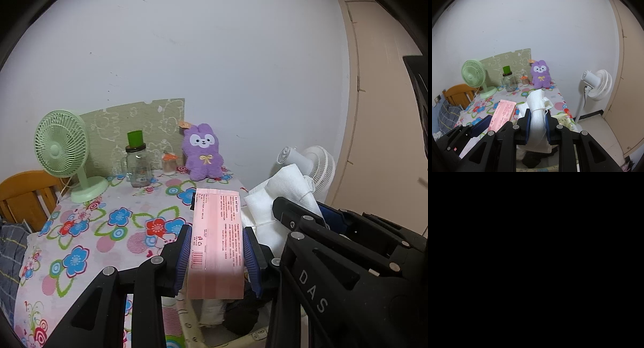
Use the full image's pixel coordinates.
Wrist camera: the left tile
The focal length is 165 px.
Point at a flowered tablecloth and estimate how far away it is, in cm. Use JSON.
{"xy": [107, 227], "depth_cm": 35.0}
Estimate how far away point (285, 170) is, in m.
0.130
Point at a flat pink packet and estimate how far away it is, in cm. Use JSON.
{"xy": [217, 235], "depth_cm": 11.8}
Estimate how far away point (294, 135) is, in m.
0.785
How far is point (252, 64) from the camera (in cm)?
54.9
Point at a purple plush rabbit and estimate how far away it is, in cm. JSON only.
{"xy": [204, 151], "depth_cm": 56.1}
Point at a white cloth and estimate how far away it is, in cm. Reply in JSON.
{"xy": [281, 193], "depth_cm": 13.1}
